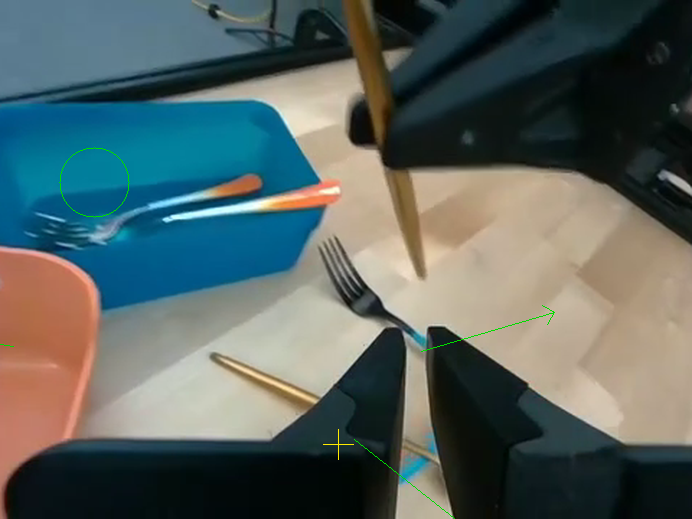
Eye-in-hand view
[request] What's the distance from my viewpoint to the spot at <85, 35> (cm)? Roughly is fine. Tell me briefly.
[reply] Somewhere near 194 centimetres.
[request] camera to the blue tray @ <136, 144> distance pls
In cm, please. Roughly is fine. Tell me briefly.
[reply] Estimated at 35 centimetres.
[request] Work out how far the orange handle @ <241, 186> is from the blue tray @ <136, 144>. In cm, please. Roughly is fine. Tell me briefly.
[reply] About 8 centimetres apart.
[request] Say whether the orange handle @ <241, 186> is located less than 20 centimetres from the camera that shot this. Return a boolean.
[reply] False
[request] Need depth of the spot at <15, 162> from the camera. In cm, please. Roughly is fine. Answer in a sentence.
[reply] It's 30 centimetres away.
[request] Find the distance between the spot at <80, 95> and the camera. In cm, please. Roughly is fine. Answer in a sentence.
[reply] The spot at <80, 95> sits about 39 centimetres away.
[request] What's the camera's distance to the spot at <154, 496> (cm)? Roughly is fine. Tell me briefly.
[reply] 4 centimetres.
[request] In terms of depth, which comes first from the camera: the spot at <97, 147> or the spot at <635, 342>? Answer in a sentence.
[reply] The nearer one is the spot at <97, 147>.
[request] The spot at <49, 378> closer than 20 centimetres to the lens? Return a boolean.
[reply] False
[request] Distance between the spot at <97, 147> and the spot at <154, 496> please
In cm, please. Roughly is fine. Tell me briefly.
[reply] Best guess: 35 centimetres.
